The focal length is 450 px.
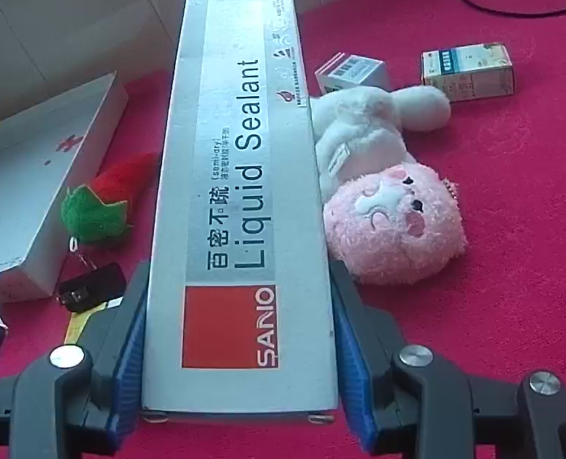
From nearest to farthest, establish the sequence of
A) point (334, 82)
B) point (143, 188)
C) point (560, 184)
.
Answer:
point (560, 184)
point (334, 82)
point (143, 188)

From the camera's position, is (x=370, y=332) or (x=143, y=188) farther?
(x=143, y=188)

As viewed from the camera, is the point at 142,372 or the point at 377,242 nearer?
the point at 142,372

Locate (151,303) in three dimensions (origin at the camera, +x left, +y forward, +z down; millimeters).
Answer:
(30, 101, 18)

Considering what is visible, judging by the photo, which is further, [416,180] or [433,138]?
[433,138]

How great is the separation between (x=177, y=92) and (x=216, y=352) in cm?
8.1

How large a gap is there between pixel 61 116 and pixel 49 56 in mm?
89

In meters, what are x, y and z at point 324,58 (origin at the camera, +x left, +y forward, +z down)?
(-0.043, 0.414, -0.166)

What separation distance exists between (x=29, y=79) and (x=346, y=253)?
55.1cm

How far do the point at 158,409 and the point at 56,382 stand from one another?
0.026m

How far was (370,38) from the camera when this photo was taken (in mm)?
411

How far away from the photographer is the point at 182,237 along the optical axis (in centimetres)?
11.0

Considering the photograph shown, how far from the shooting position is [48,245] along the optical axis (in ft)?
1.048

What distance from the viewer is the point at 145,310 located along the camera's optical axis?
0.330 ft

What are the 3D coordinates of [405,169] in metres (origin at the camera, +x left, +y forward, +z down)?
(-0.065, 0.226, -0.030)

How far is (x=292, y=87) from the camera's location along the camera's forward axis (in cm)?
13.4

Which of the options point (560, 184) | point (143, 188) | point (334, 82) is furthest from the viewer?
point (143, 188)

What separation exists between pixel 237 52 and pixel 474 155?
18.9cm

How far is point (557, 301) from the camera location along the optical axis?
187 mm

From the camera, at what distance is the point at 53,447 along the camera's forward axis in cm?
5.7

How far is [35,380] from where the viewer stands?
2.75 inches

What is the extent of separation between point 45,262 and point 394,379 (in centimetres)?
31.1

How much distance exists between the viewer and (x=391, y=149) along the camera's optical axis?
0.796 feet
